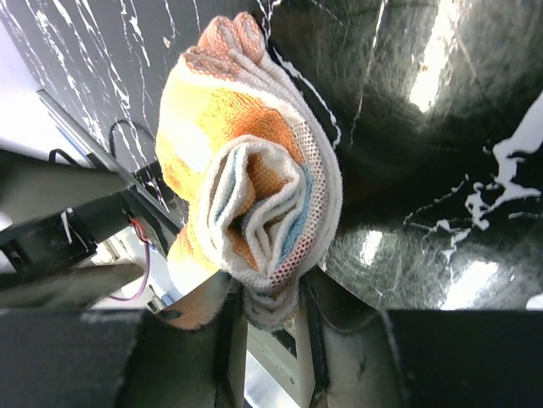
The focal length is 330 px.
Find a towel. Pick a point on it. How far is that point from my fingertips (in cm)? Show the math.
Where the fingertips would meet: pixel (270, 251), depth: about 14.9 cm
Towel: pixel (243, 149), depth: about 10.9 cm
Ahead = object depth - fingertip depth = 10.9 - 14.9 = -4.0 cm
Right of the fingertips: about -0.8 cm
Down from the fingertips: about -3.8 cm
Distance = sqrt(ahead^2 + right^2 + down^2) = sqrt((-4.0)^2 + (-0.8)^2 + (-3.8)^2) = 5.6 cm
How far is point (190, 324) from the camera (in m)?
0.06
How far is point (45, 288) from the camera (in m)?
0.16
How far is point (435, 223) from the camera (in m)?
0.10
